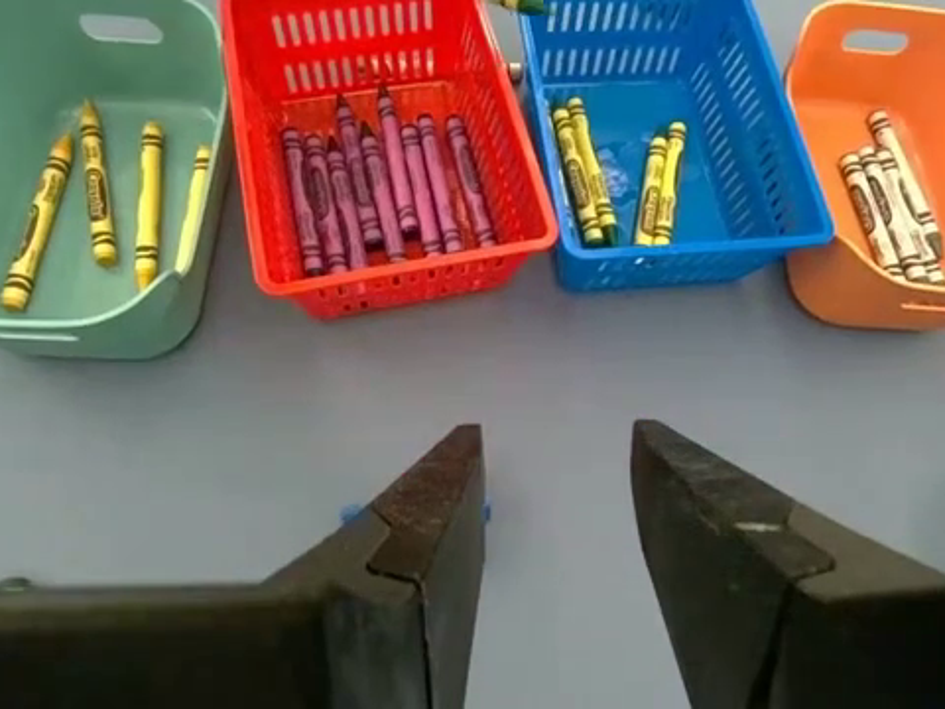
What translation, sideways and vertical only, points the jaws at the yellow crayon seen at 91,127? 20.0 cm left and 5.1 cm up
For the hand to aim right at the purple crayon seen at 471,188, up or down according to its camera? Up
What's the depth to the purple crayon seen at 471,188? About 30.5 cm
